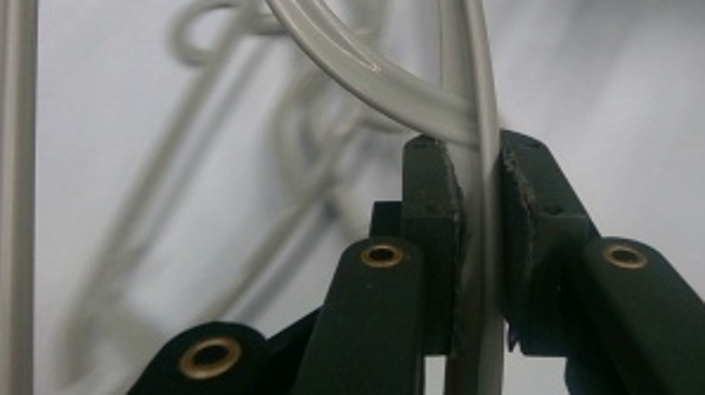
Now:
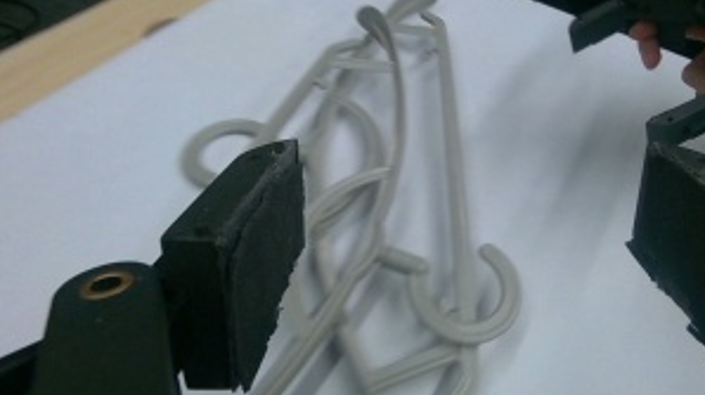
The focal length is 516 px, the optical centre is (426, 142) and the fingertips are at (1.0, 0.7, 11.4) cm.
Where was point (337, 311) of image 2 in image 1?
[324, 173]
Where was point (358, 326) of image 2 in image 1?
[353, 184]
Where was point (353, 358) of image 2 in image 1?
[349, 216]
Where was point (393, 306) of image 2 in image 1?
[387, 164]
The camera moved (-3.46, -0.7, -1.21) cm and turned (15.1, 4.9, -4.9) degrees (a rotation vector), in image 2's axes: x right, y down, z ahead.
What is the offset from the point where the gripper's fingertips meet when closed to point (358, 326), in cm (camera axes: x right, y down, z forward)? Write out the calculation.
Match in image 1: (353, 184)
Lens distortion: small
With the camera's turn undone = (353, 184) rotated by (-15.1, -4.9, 4.9) degrees = (292, 320)
Parallax in x = 292 − 358 = -66 px
Pixels from centre = 292 − 426 = -134 px
Depth = (focal length × move right − pixels from centre × move ahead) / parallax = (516 × (-3.46) − (-134) × (-1.21)) / (-66) = (-1785.36 − 162.14) / (-66) = -1947.5 / (-66) = 29.5 cm
Right of the camera = (x − centre x) × depth / focal length = (358 − 426) × 29.5 / 516 = -3.9 cm
Down from the camera = (y − centre y) × depth / focal length = (326 − 142) × 29.5 / 516 = 10.5 cm
From the fingertips = (right, down, depth) − fingertips = (-3.9, 10.5, 29.5) − (1.0, 0.7, 11.4) = (-4.9, 9.8, 18.1) cm
Between the fingers? no
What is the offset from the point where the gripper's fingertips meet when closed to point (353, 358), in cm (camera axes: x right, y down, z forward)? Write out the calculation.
Match in image 1: (349, 216)
Lens distortion: small
With the camera's turn undone = (349, 216) rotated by (-15.1, -4.9, 4.9) degrees = (282, 357)
Parallax in x = 282 − 353 = -71 px
Pixels from centre = 282 − 426 = -144 px
Depth = (focal length × move right − pixels from centre × move ahead) / parallax = (516 × (-3.46) − (-144) × (-1.21)) / (-71) = (-1785.36 − 174.24) / (-71) = -1959.6 / (-71) = 27.6 cm
Right of the camera = (x − centre x) × depth / focal length = (353 − 426) × 27.6 / 516 = -3.9 cm
Down from the camera = (y − centre y) × depth / focal length = (358 − 142) × 27.6 / 516 = 11.6 cm
From the fingertips = (right, down, depth) − fingertips = (-3.9, 11.6, 27.6) − (1.0, 0.7, 11.4) = (-4.9, 10.9, 16.2) cm
Between the fingers? no
